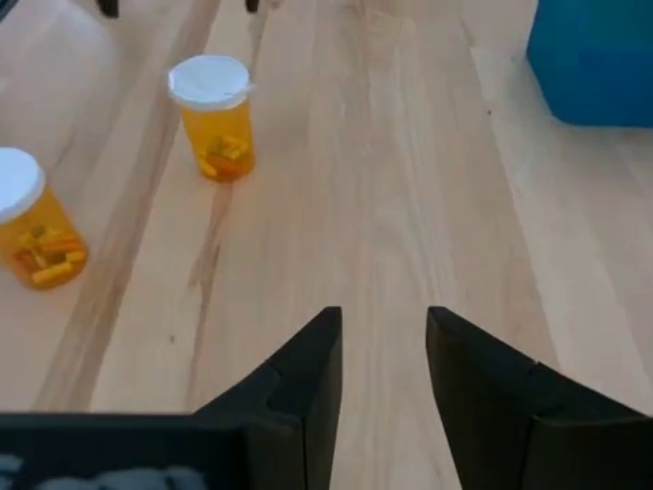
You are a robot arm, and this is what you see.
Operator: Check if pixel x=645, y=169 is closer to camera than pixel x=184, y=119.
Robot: No
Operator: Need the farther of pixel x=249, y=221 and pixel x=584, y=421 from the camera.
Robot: Pixel x=249, y=221
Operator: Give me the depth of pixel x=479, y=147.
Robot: ~31.8 cm
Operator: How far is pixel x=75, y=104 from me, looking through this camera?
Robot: ~33.6 cm
